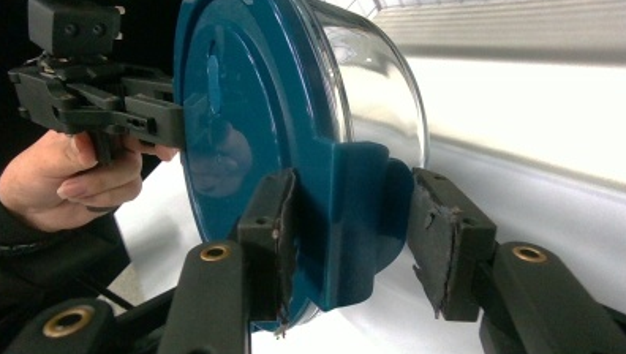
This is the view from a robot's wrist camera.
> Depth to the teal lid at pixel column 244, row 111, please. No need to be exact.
~12 cm
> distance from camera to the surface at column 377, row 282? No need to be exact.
~22 cm
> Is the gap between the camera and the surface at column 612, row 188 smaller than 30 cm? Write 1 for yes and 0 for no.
1
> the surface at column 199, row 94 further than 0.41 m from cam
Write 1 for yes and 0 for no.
0
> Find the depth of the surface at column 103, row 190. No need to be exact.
~25 cm
